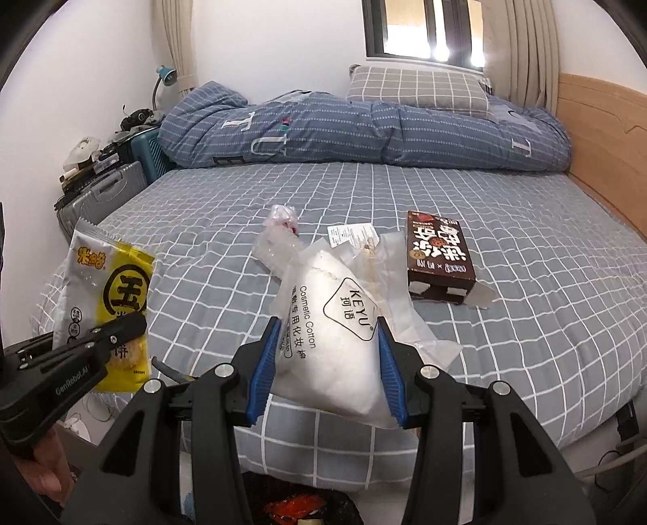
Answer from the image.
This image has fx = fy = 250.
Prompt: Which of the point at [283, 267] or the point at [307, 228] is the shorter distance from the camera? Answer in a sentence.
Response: The point at [283, 267] is nearer the lens.

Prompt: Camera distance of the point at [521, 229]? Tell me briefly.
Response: About 16.5 inches.

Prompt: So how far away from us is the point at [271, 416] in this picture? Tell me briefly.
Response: Roughly 7.6 inches from the viewpoint.

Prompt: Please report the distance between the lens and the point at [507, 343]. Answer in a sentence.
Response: The depth is 9.1 inches.

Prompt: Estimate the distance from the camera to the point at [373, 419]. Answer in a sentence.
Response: Its depth is about 3.4 inches.

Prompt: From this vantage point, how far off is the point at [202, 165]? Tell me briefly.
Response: About 36.7 inches.

